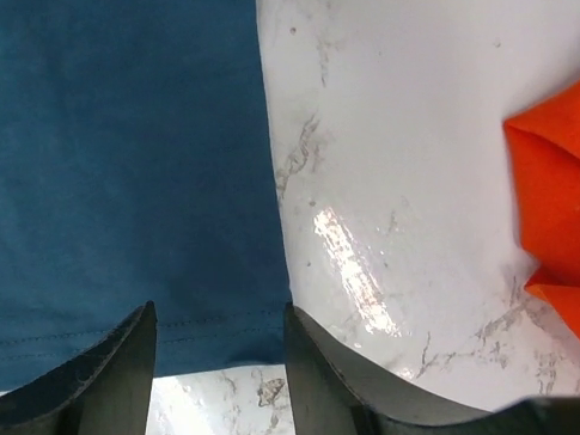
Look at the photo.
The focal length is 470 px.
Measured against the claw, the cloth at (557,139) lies right.
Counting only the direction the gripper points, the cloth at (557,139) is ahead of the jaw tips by 0.039 meters.
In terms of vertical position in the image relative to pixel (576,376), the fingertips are further up.
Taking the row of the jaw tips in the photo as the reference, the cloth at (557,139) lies above it.
